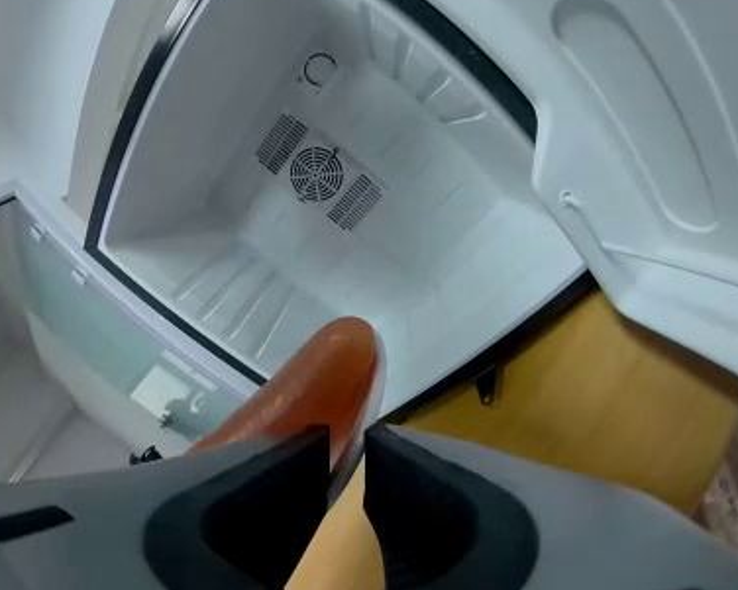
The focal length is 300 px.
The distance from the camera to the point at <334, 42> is 329 mm.
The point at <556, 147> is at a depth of 138 mm.
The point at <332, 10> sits 227 mm from the camera.
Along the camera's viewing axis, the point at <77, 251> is 1024 mm out.
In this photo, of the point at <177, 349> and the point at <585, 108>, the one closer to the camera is the point at <585, 108>.
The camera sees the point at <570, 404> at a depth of 243 mm.
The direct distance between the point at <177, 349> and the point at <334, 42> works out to 1389 mm.
